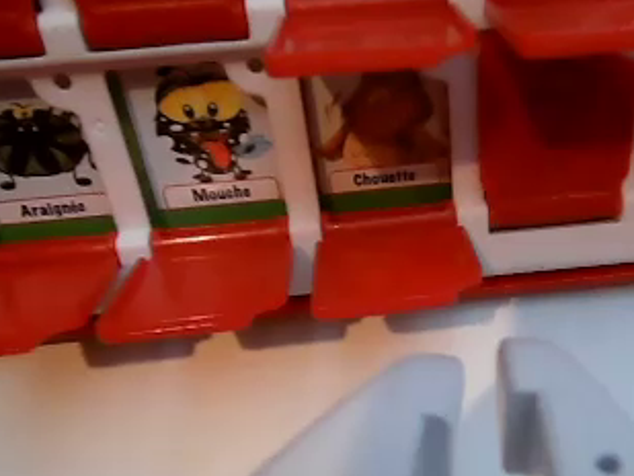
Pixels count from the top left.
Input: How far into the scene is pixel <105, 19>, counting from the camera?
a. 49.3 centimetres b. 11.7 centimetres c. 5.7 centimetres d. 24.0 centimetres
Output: b
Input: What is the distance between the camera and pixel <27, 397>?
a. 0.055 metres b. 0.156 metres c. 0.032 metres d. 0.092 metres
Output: b
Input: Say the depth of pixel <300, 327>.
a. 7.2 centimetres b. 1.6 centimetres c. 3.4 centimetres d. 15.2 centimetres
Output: d
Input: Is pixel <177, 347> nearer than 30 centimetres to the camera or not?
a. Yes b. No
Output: a
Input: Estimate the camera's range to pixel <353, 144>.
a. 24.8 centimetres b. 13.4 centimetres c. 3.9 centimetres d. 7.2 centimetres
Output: b
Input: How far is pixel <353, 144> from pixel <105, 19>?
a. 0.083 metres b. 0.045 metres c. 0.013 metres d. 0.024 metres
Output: b
